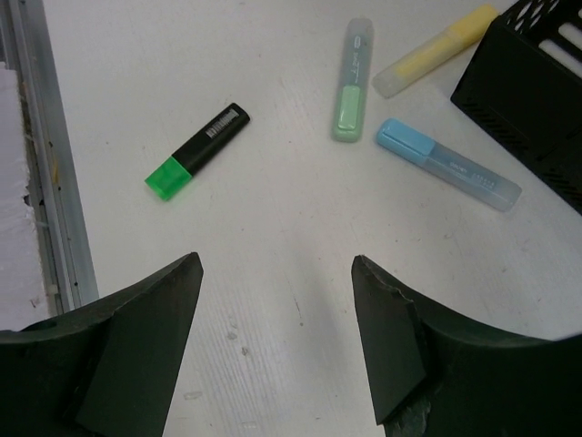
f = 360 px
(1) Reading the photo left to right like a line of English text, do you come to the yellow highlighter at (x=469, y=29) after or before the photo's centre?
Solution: after
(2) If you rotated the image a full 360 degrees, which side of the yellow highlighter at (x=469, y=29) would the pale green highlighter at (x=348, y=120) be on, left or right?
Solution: left
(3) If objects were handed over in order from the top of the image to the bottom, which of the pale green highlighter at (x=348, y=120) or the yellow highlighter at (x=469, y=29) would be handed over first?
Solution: the yellow highlighter
